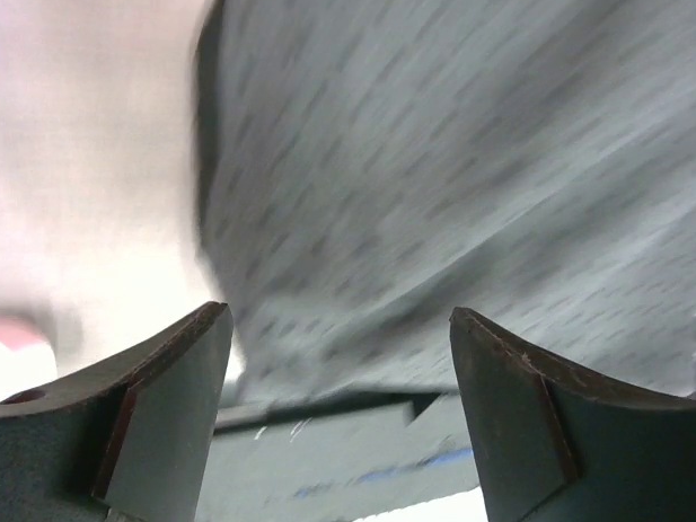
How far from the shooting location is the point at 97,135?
0.583ft

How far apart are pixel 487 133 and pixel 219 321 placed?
17.4 cm

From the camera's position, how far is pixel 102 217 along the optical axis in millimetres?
191

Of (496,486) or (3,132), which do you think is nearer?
(496,486)

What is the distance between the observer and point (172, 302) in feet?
0.71

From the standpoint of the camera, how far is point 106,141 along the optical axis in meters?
0.18

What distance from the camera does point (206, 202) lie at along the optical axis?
20.2cm

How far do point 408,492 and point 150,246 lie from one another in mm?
263

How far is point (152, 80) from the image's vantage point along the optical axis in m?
0.18

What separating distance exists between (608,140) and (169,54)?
0.798ft

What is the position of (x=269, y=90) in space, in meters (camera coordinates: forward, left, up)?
(0.192, 0.034, 0.074)

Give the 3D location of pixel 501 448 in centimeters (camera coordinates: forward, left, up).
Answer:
(10.2, -3.6, -4.3)

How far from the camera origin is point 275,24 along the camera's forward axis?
7.17 inches

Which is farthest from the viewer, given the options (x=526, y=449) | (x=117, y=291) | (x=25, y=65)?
(x=117, y=291)

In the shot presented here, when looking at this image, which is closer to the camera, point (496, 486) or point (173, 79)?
point (496, 486)

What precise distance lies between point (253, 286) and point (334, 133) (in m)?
0.08

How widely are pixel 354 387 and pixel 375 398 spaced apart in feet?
0.07

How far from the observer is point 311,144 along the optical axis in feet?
0.68

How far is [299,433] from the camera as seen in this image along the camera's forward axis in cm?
27.6

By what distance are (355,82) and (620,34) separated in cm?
15.3

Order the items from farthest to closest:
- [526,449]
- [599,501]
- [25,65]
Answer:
1. [25,65]
2. [526,449]
3. [599,501]

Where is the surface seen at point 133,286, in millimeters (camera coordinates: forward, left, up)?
(207, 101, -12)
